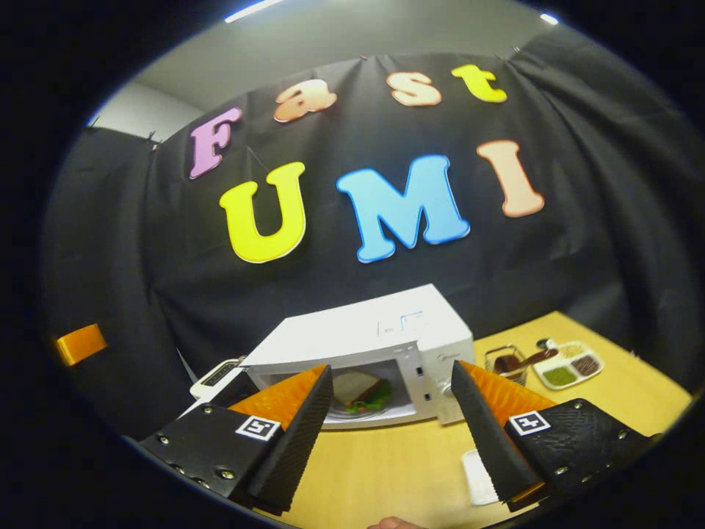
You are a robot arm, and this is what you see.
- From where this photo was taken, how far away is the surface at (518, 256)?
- 58.5 centimeters
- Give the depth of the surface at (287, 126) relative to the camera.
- 63.5 centimeters
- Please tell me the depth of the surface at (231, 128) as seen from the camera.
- 65.7 centimeters
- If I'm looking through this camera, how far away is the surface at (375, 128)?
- 62.8 centimeters
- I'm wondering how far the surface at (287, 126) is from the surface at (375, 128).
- 29.7 centimeters
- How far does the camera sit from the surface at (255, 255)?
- 66.9 centimeters
